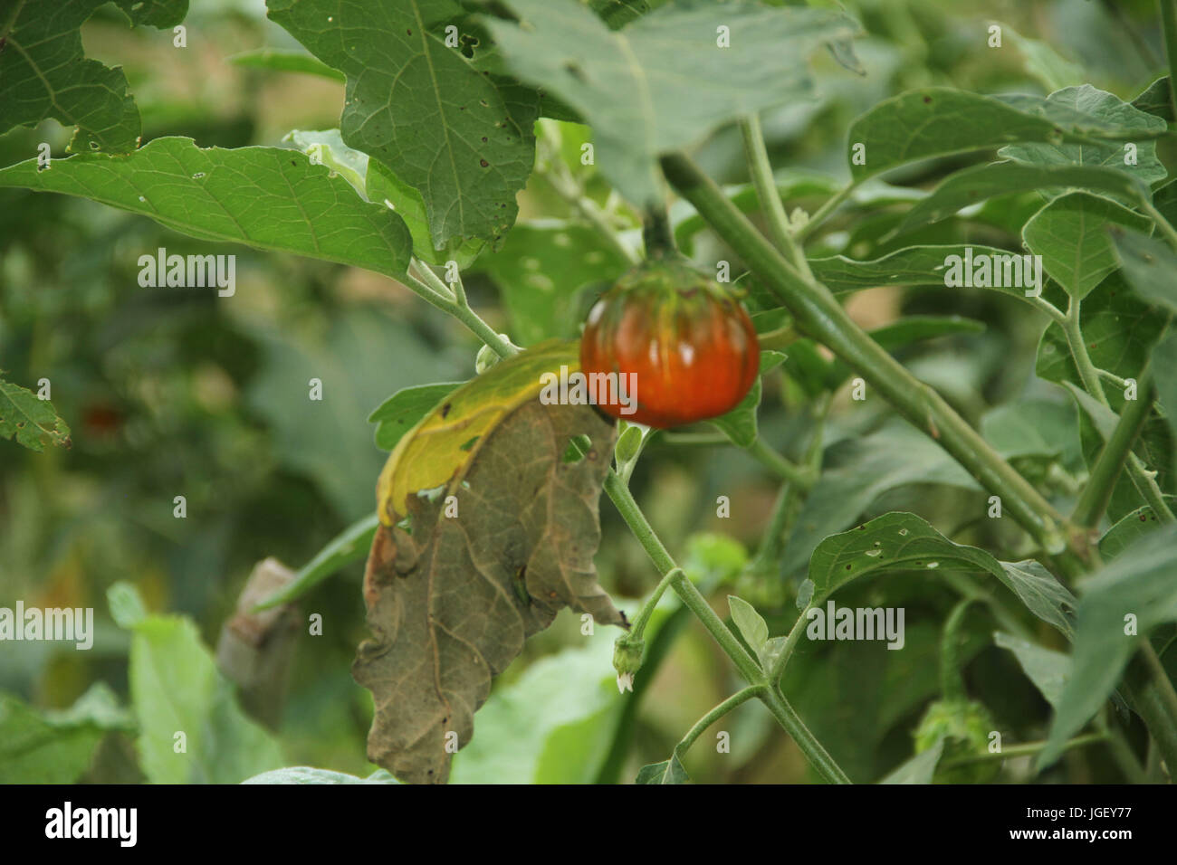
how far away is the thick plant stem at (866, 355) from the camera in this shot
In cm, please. It's about 44.9 centimeters away.
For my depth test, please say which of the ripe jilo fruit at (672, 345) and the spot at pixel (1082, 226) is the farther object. I think the spot at pixel (1082, 226).
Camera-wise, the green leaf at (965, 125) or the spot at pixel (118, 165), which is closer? Should be the green leaf at (965, 125).
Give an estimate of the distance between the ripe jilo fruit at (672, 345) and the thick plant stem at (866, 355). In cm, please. Around 5.7 centimeters, point to point.
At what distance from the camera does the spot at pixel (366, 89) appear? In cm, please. The camera is 51.5 centimeters from the spot at pixel (366, 89).
